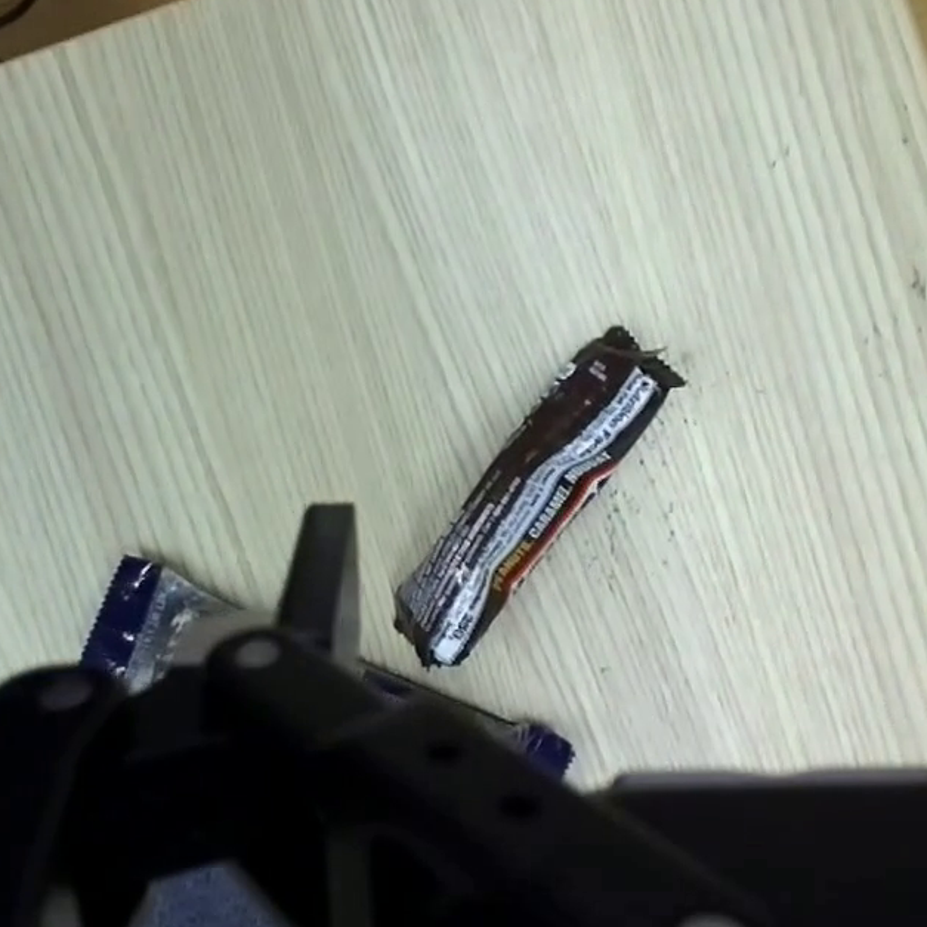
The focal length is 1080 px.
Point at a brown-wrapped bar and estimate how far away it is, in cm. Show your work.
Pixel: (603, 398)
Endpoints: (411, 642), (643, 351)
Span in the image = √((643 - 411)² + (642 - 351)²) = 372 px
Physical span ≈ 12.1 cm
Distance = focal length · physical span / span in the image = 1080 · 12.1 / 372 = 35.1 cm
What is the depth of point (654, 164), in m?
0.371
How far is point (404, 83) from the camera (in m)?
0.373
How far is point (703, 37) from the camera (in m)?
0.370
